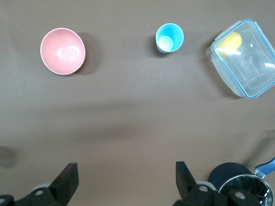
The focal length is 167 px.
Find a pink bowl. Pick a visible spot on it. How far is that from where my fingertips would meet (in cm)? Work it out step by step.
Where the fingertips would meet: at (127, 164), depth: about 16.4 cm
Pink bowl: at (63, 51), depth: about 52.3 cm
Ahead = object depth - fingertip depth = 52.3 - 16.4 = 35.9 cm
Right of the fingertips: about -22.8 cm
Down from the fingertips: about -22.6 cm
Distance = sqrt(ahead^2 + right^2 + down^2) = sqrt(35.9^2 + (-22.8)^2 + (-22.6)^2) = 48.2 cm
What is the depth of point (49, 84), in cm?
55.2
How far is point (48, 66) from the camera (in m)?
0.496
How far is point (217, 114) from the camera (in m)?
0.554
